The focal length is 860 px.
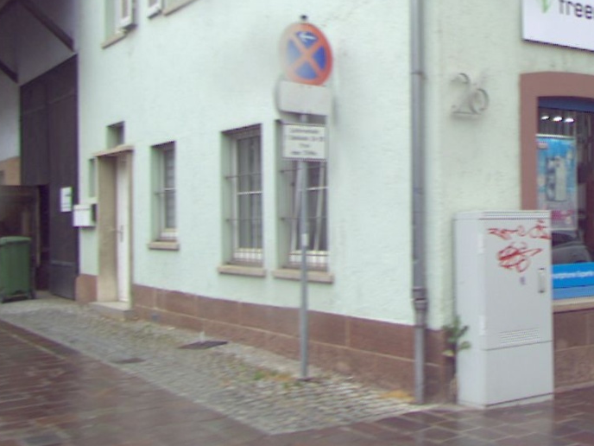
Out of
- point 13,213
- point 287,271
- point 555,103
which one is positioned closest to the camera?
point 555,103

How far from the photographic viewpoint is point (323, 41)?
25.5 feet

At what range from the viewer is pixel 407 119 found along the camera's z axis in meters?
6.94

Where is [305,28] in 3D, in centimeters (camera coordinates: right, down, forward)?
(9, -166, 766)

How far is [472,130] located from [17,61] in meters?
13.3

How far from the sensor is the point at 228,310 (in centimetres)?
980

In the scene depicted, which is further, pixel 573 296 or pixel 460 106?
pixel 573 296

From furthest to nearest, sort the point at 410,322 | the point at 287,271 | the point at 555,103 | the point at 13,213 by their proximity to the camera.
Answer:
the point at 13,213
the point at 287,271
the point at 555,103
the point at 410,322

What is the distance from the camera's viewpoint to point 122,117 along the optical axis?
1267cm

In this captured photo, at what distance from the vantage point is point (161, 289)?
11521 mm

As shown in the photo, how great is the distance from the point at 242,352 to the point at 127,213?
4.25 meters

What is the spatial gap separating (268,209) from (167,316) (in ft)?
9.78

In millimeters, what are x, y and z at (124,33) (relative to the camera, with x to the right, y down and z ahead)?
(-2429, -2600, 12455)

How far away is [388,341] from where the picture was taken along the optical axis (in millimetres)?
7268

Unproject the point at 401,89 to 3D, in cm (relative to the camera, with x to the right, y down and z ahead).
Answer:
(88, -107, 704)

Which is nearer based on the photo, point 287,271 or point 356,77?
point 356,77

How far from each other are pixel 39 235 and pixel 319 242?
1107cm

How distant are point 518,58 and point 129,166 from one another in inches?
266

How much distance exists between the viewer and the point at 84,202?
46.8 feet

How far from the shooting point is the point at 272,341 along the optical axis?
8.95 meters

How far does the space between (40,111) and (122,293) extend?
486cm

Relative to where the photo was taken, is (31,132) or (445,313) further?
(31,132)

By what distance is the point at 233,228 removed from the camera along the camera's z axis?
32.5 feet
